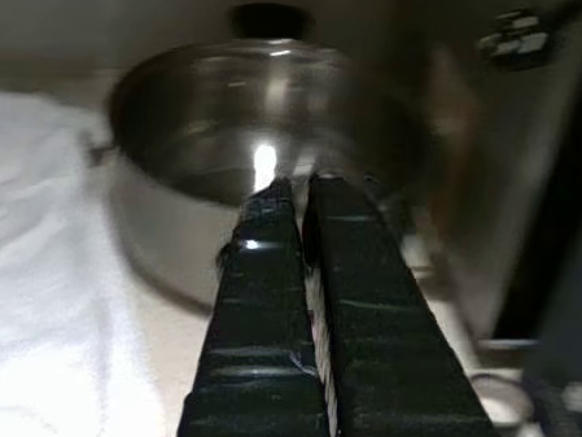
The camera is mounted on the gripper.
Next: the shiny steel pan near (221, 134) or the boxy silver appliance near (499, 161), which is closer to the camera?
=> boxy silver appliance
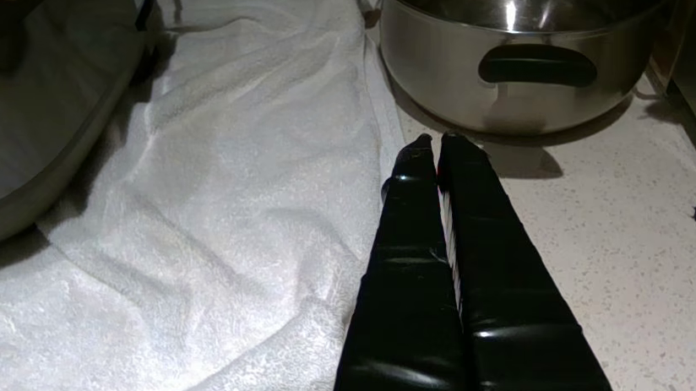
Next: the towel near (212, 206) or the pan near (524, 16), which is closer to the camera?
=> towel
